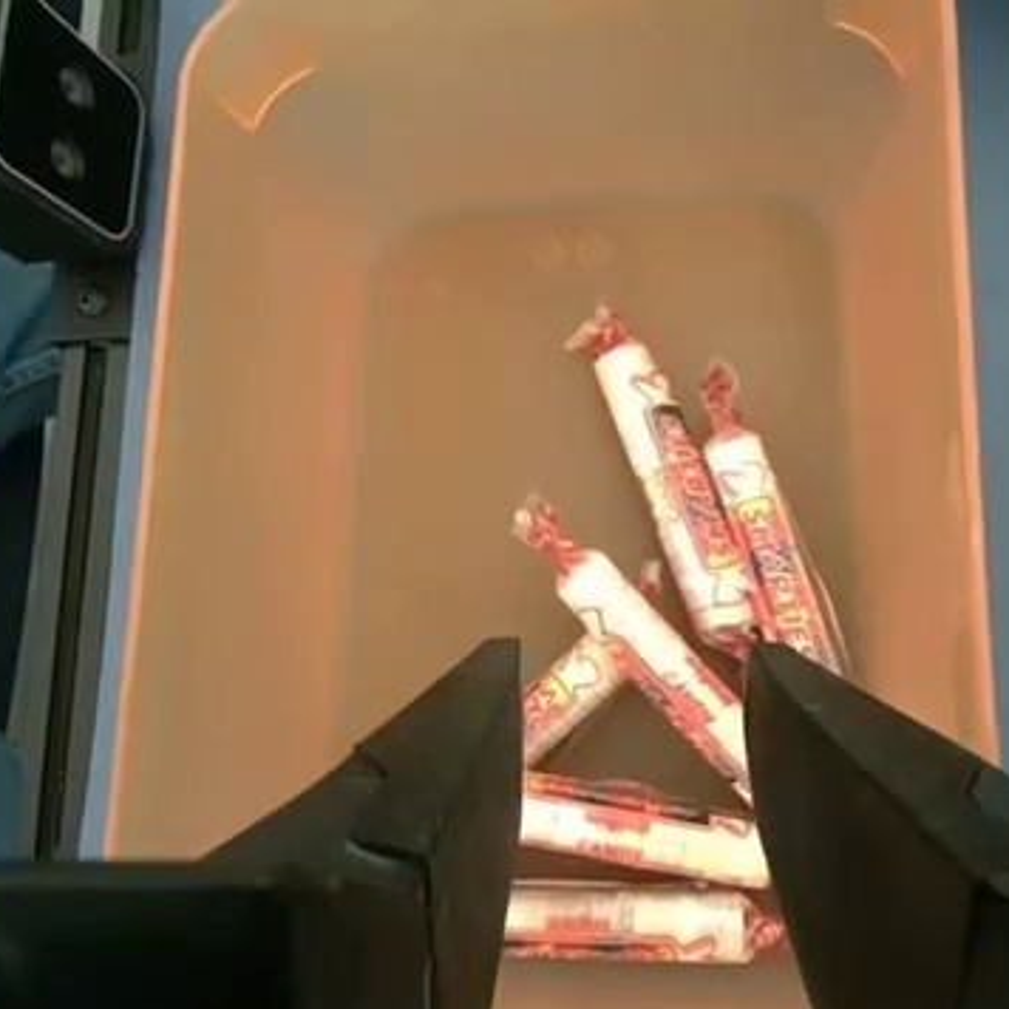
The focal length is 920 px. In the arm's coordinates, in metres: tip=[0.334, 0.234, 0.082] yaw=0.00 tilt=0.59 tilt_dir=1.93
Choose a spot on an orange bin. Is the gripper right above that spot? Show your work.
Orange bin: at (471, 165)
Going straight down, the gripper lands at: (696, 676)
Offset right in the image ≈ -0.047 m
Offset up in the image ≈ 0.111 m
Image right, in the arm's axes = (cos(yaw), sin(yaw)) = (cos(0.00), sin(0.00)) = (1.000, 0.000)
Image up, in the arm's axes = (-sin(yaw), cos(yaw)) = (0.000, 1.000)
Move = offset right · image right + offset up · image up = -0.047 · (1.000, 0.000) + 0.111 · (0.000, 1.000) = (-0.047, 0.111) m
Goal = tip + move = (0.334, 0.234) + (-0.047, 0.111) = (0.287, 0.345) m
Length of the move = √((-0.047)² + 0.111²) = 0.121 m
Lined up (within 0.02 m)? 0.121 ≥ 0.02, so no
